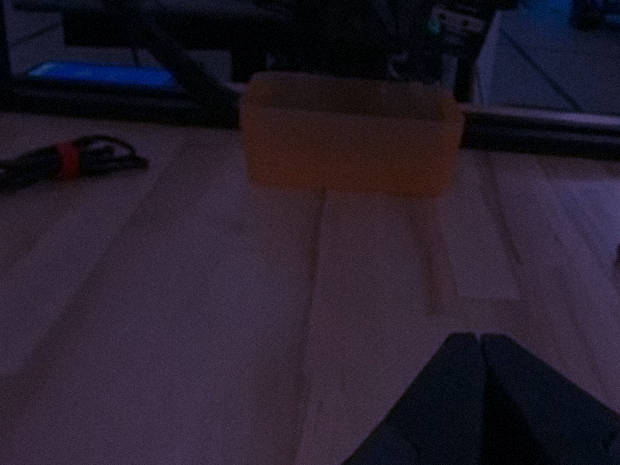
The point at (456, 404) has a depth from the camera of 77 millimeters.
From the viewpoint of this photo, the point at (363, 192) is 603 millimeters away.
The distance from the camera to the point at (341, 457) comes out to 324 millimeters.
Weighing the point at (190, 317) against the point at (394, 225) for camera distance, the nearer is the point at (190, 317).
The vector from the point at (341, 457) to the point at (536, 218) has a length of 327 millimeters.
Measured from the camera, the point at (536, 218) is 578 millimeters away.
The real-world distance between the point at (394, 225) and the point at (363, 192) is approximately 64 millimeters.
